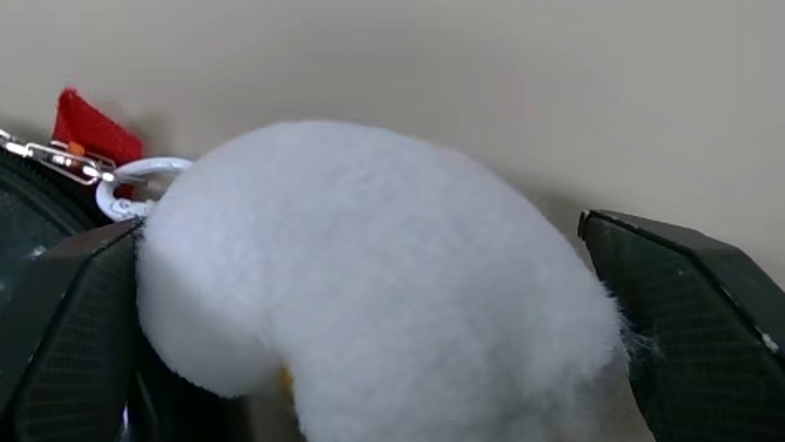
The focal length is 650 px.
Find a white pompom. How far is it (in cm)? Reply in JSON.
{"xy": [382, 299], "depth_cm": 7.3}
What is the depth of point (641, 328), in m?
0.083
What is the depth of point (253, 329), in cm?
7.9
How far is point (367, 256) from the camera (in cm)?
7.6
